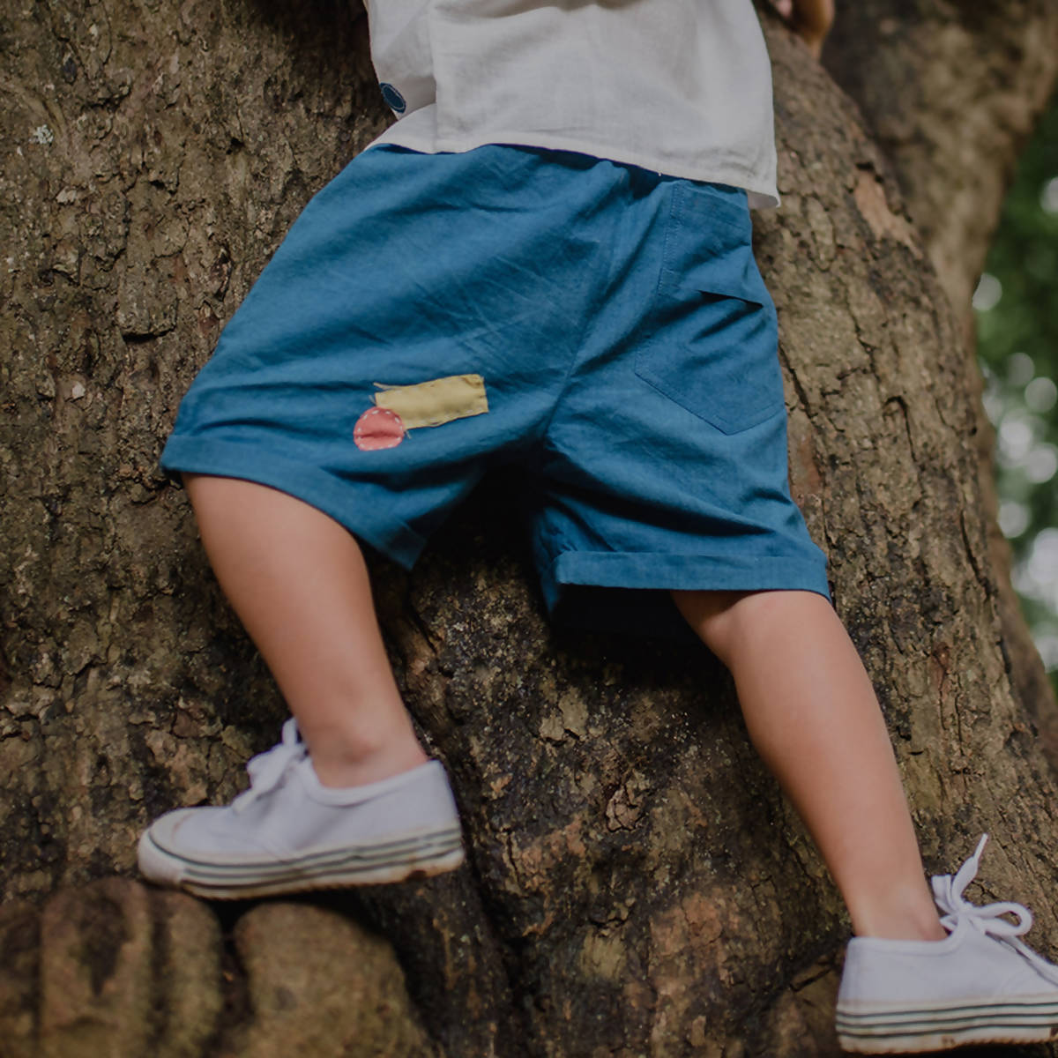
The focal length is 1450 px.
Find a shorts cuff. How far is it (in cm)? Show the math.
Location: (683, 572)
Edge pixels: (541, 572), (825, 575)
Span in the image = sqrt((825 - 541)**2 + (575 - 572)**2) = 284 px
Real span ~ 15.2 cm
Distance = focal length * real span / span in the image = 1450 * 15.2 / 284 = 77.6 cm
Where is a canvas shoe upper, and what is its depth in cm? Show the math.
Location: (307, 830)
Edge pixels: (138, 853), (456, 815)
Span in the image = sqrt((456 - 138)**2 + (853 - 815)**2) = 320 px
Real span ~ 15.9 cm
Distance = focal length * real span / span in the image = 1450 * 15.9 / 320 = 72.0 cm
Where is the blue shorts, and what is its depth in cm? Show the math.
Location: (517, 372)
Edge pixels: (236, 314), (781, 425)
Span in the image = sqrt((781 - 236)**2 + (425 - 314)**2) = 556 px
Real span ~ 29.7 cm
Distance = focal length * real span / span in the image = 1450 * 29.7 / 556 = 77.5 cm
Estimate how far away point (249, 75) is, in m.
0.93
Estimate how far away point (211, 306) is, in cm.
88.4
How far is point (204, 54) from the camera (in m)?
0.93
